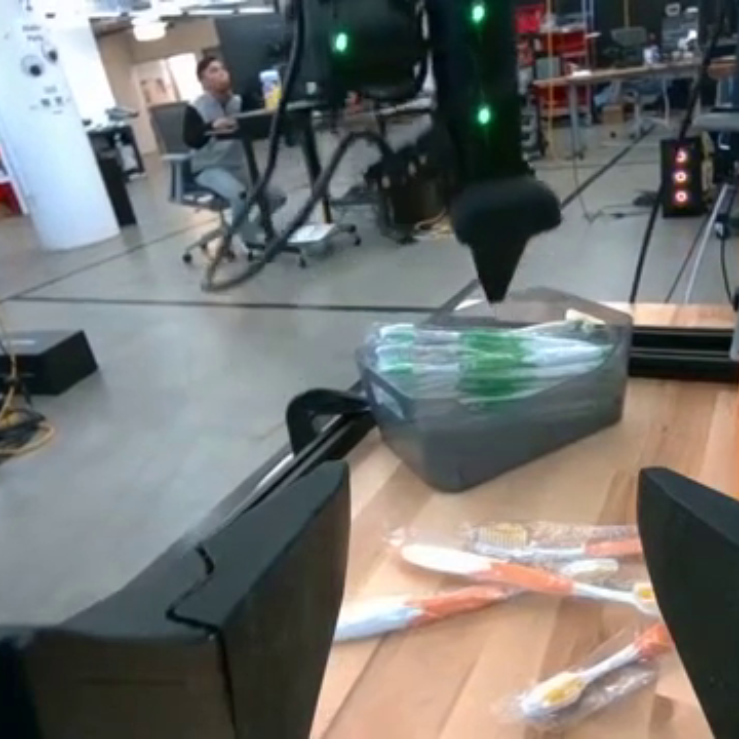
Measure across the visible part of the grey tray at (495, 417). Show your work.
True size ≈ 21.2 cm
Opposite edges: (378, 425), (629, 317)
Size in pixels = √((629 − 378)² + (425 − 317)²) = 273 px
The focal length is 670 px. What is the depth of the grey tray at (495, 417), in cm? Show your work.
Depth = focal length × true size / size in pixels = 670 × 21.2 / 273 = 52.0 cm
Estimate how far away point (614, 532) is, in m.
0.411
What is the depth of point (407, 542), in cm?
43.4
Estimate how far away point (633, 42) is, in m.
5.218
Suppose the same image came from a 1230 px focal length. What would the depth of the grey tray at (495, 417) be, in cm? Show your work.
Depth = focal length × true size / size in pixels = 1230 × 21.2 / 273 = 95.5 cm
